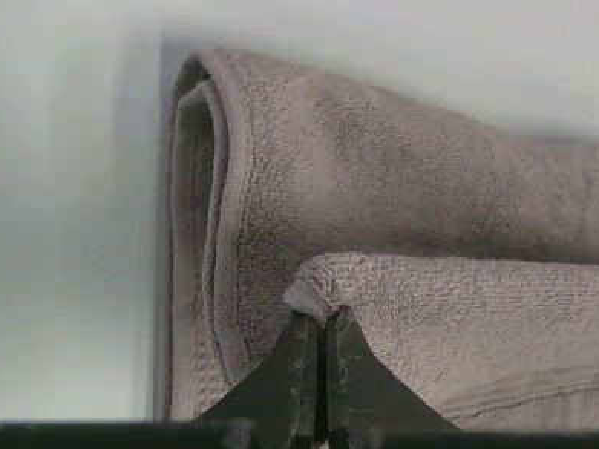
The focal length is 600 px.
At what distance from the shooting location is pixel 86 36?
0.562 ft

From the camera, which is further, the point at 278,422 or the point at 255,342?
the point at 255,342

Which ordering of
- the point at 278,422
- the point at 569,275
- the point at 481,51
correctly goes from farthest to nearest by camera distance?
the point at 481,51 → the point at 569,275 → the point at 278,422

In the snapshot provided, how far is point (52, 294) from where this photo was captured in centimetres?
16.7

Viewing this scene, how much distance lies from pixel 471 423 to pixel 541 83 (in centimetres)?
17.8

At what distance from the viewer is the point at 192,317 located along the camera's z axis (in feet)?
0.597

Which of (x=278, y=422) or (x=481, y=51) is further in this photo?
(x=481, y=51)

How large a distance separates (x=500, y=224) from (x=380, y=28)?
0.312ft

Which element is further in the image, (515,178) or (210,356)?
(515,178)

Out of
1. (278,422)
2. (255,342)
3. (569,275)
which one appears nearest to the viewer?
(278,422)

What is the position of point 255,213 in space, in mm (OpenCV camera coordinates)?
(-12, -3, 168)

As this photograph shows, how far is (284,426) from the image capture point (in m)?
0.074

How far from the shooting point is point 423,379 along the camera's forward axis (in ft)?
0.564

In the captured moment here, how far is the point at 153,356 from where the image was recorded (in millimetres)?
184

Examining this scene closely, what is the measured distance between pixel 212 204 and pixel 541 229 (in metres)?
0.168

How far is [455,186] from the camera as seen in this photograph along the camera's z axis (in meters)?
0.230

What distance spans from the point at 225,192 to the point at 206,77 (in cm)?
3.9

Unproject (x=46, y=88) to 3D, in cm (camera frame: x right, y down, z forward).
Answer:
(-6.9, -3.7, 16.6)

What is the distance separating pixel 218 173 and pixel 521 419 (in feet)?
0.646

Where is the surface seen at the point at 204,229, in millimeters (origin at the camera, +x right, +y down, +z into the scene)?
(-28, 1, 181)

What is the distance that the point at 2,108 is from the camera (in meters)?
0.160

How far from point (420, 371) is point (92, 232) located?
0.340ft

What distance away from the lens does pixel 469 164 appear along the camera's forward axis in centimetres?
23.4
